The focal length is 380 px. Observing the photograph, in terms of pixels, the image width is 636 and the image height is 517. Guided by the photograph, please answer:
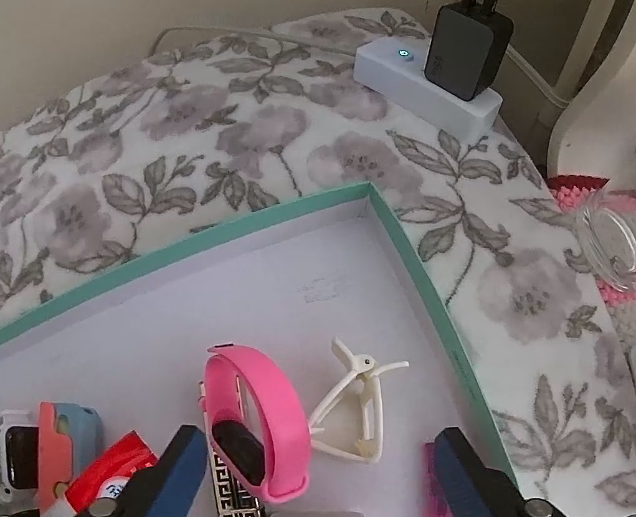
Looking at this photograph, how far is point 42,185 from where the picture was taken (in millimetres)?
272

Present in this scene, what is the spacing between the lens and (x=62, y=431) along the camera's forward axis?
15.8 centimetres

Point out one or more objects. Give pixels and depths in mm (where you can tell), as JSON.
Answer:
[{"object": "teal tray", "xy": [372, 294], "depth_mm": 210}, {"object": "pink band", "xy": [273, 407]}]

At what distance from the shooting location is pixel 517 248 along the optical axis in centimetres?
22.6

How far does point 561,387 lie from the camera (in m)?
0.182

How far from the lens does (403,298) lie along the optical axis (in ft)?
0.683

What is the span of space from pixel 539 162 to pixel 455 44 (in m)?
0.182

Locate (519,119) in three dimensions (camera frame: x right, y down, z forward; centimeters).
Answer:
(21.2, -15.8, 35.5)

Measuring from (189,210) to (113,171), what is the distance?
8.8 cm

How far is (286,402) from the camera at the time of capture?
0.414ft

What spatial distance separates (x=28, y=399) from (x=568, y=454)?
0.336 meters

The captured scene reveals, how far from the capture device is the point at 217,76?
31.9 cm

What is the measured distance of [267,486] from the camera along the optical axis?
118mm

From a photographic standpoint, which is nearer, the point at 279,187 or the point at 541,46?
the point at 279,187

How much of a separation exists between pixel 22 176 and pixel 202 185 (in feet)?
0.683

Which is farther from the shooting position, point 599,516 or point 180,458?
point 599,516

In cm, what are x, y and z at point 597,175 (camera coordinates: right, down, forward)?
(23.5, -8.2, 25.9)

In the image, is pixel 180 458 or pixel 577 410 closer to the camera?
pixel 180 458
